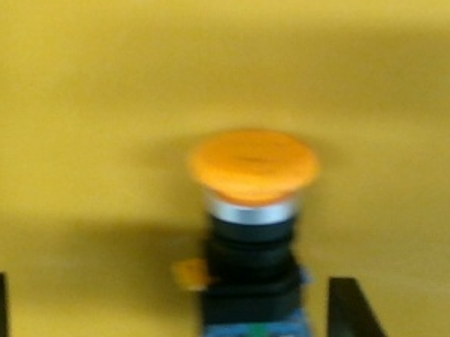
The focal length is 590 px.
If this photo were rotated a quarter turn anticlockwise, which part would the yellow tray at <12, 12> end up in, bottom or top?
bottom
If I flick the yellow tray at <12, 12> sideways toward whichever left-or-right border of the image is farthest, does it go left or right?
right
